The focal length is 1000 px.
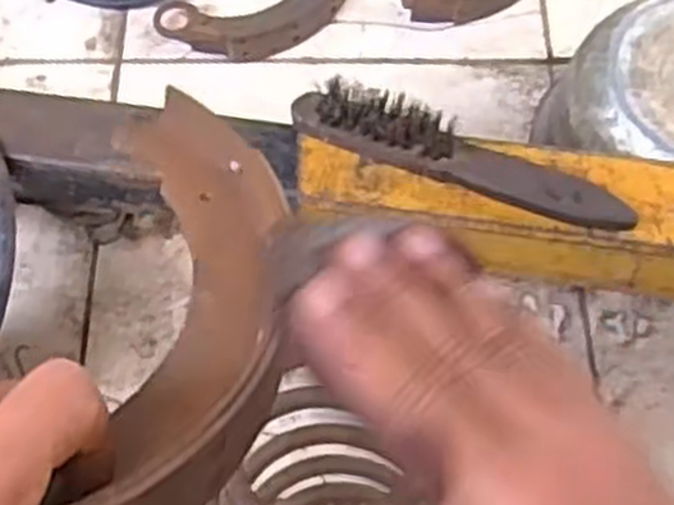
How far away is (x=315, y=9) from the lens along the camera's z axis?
91.0 centimetres

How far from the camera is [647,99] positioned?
0.769 meters

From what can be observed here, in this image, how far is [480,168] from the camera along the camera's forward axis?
66.7cm

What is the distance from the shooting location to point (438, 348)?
0.293 m

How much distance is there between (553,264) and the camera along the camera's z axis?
69.3cm

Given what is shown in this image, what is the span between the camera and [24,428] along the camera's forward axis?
25.9 centimetres

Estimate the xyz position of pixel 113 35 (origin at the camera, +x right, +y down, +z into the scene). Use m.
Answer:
(-0.218, -0.211, 0.936)

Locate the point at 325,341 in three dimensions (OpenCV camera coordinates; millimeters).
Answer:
(-4, 24, 279)

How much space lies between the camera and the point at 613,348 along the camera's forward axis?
0.811m

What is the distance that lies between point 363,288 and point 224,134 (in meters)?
0.147

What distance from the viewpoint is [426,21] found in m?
0.943

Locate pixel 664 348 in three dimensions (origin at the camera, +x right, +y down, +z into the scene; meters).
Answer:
(0.251, 0.072, 0.814)

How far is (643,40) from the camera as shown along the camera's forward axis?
2.581 ft
